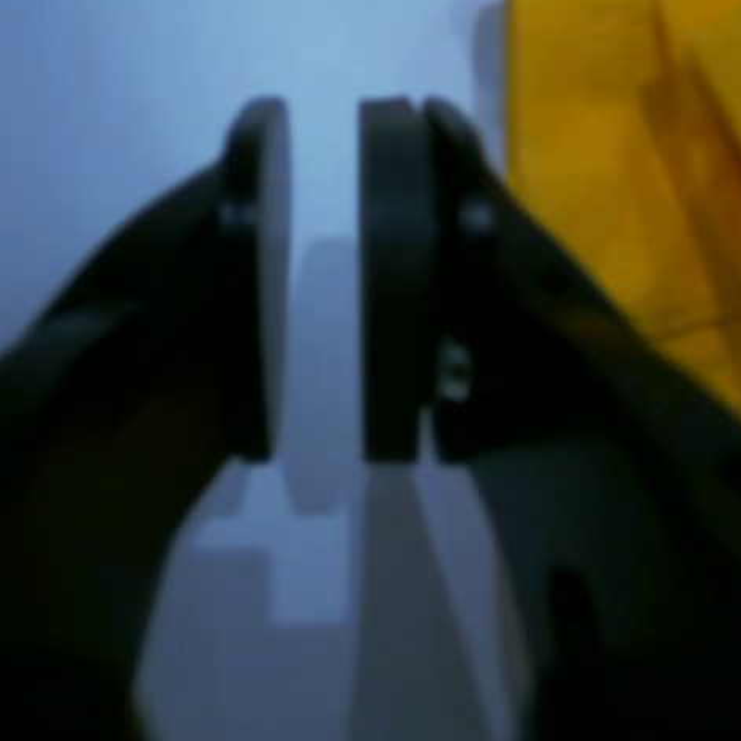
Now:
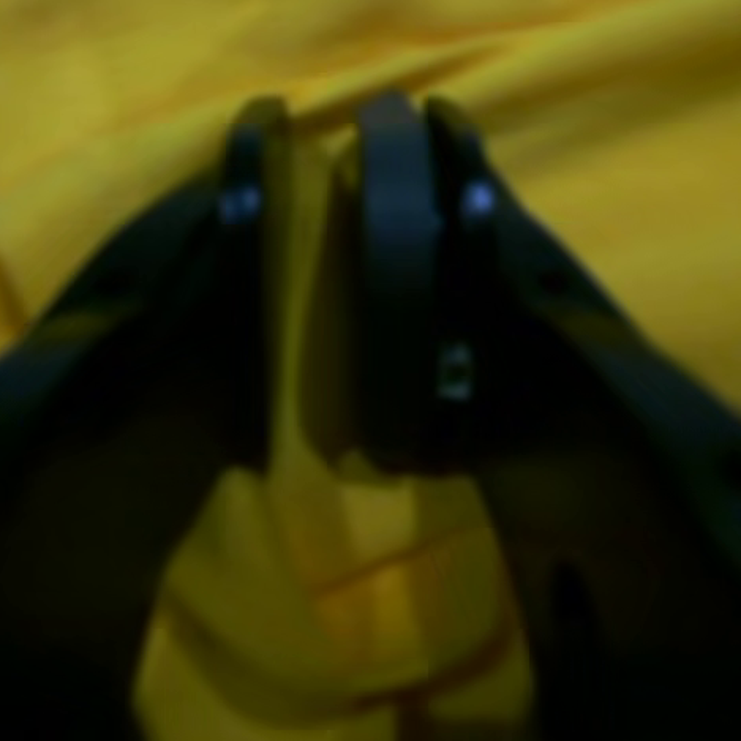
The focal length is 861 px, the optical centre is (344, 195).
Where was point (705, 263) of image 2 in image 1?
out of view
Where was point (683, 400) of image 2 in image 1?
on the gripper
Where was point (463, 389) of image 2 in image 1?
on the gripper
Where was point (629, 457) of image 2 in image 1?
on the gripper
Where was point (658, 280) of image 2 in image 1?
out of view
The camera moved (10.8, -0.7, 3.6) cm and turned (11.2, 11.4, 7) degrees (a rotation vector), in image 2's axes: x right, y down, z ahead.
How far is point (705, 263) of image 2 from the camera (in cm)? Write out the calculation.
In image 1: out of view, so can't triangulate
Estimated depth ≈ 12.0 cm
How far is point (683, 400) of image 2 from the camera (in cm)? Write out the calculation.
In image 1: it moves with the camera, so can't triangulate
Estimated depth ≈ 6.9 cm
